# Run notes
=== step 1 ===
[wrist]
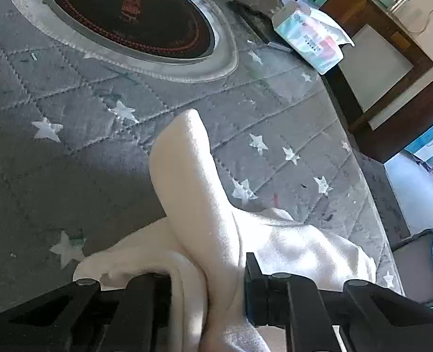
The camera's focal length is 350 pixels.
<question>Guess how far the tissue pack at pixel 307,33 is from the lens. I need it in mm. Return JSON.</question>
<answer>{"estimate_mm": 526}</answer>
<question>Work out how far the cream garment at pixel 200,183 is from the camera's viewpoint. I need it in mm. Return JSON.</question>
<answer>{"estimate_mm": 122}</answer>
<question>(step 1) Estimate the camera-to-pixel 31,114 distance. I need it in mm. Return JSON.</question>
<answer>{"estimate_mm": 220}</answer>
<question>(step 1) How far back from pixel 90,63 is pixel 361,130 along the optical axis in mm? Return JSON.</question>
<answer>{"estimate_mm": 1961}</answer>
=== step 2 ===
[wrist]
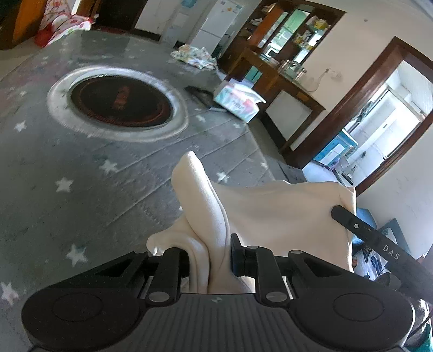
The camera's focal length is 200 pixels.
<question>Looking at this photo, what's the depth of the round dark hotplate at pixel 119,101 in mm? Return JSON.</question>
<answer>{"estimate_mm": 339}</answer>
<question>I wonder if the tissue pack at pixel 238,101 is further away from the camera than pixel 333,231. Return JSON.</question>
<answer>{"estimate": true}</answer>
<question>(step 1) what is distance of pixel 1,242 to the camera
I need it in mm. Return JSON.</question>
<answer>{"estimate_mm": 165}</answer>
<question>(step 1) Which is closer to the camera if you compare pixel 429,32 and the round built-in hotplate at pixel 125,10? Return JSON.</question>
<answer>{"estimate": "round built-in hotplate at pixel 125,10"}</answer>
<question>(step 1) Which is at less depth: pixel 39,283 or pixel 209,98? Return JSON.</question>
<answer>{"estimate": "pixel 39,283"}</answer>
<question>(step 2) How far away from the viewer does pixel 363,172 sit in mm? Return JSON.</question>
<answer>{"estimate_mm": 3157}</answer>
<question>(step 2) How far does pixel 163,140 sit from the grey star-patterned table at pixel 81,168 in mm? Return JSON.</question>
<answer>{"estimate_mm": 153}</answer>
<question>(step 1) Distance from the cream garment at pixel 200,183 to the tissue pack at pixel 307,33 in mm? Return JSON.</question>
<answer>{"estimate_mm": 494}</answer>
